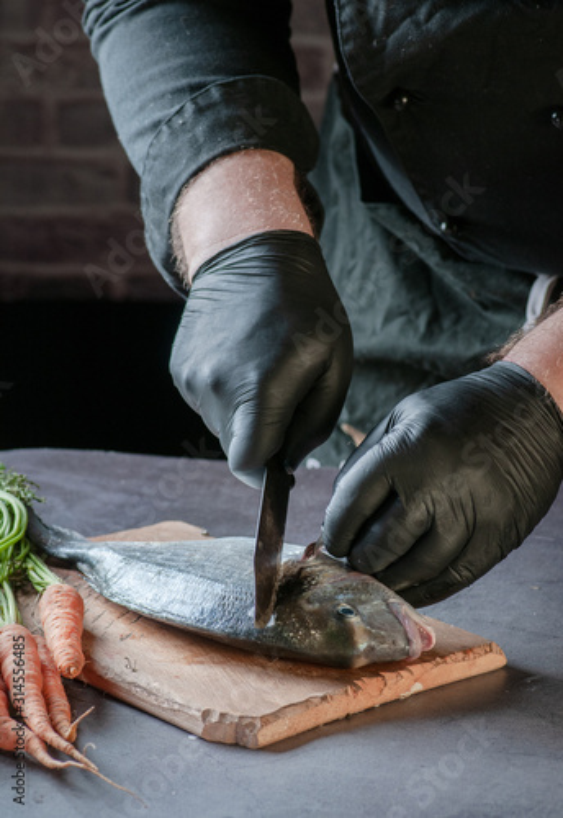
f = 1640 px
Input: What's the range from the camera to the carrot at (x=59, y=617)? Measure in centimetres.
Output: 110.3 cm.
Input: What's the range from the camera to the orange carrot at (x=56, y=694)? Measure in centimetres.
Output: 103.3 cm.
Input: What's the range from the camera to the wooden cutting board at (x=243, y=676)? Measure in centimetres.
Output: 106.1 cm.
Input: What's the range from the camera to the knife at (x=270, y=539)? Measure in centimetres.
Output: 109.0 cm.
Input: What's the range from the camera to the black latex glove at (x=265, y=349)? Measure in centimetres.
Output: 110.7 cm.
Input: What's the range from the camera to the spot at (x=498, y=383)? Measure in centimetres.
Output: 111.8 cm.
